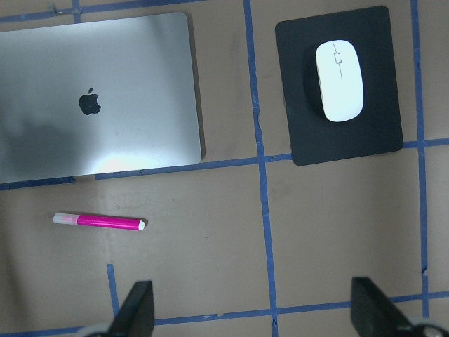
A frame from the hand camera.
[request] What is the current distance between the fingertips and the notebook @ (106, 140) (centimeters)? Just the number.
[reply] 37.7
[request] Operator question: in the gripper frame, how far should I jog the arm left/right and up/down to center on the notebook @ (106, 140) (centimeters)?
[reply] left 18.6, then up 6.3
